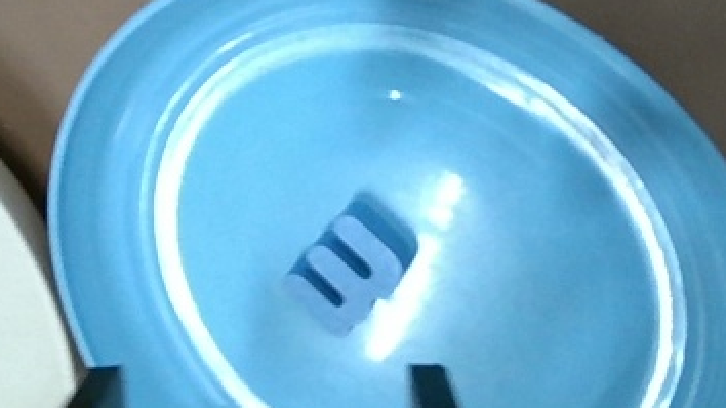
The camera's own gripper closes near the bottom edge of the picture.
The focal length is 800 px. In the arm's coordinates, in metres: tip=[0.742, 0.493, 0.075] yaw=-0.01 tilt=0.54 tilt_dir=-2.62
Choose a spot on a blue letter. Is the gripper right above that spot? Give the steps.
Blue letter: pixel (351, 263)
Going straight down, the gripper lands at: (366, 272)
Error right in the image ~ -0.004 m
Error up in the image ~ 0.002 m
Image right, in the arm's axes = (cos(yaw), sin(yaw)) = (cos(-0.01), sin(-0.01)) = (1.000, -0.010)
Image up, in the arm's axes = (-sin(yaw), cos(yaw)) = (0.010, 1.000)
Move = error right * image right + error up * image up = -0.004 * (1.000, -0.010) + 0.002 * (0.010, 1.000) = (-0.004, 0.002) m
Target = tip + move = (0.742, 0.493) + (-0.004, 0.002) = (0.738, 0.495) m
Distance to move = sqrt((-0.004)**2 + 0.002**2) = 0.004 m
Lined up (within 0.02 m)? 0.004 < 0.02, so yes
